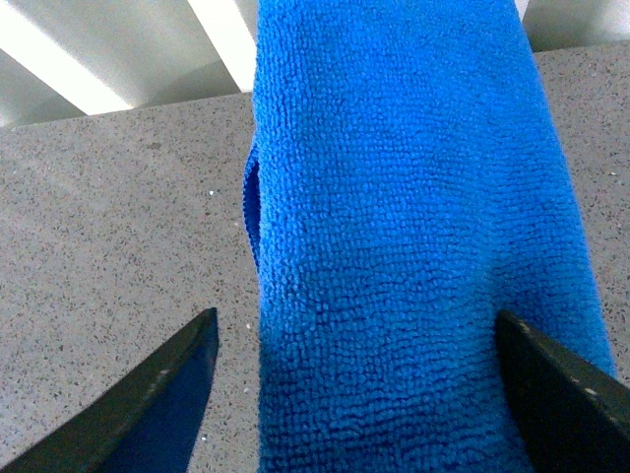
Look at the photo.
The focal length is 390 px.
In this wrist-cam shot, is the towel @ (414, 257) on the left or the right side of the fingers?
right
